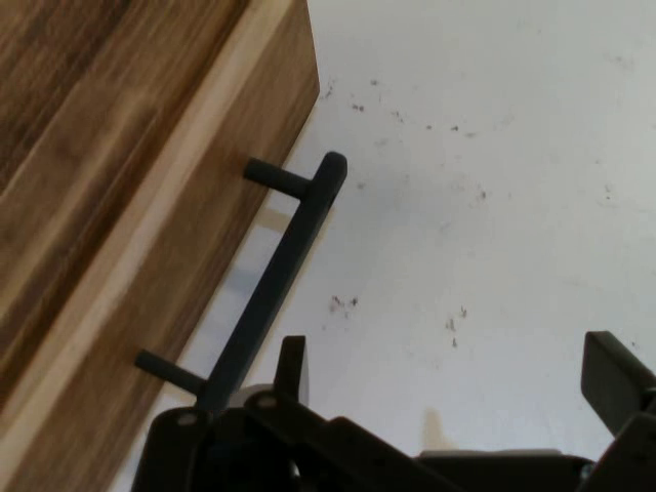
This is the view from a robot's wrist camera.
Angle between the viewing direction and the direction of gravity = 23°
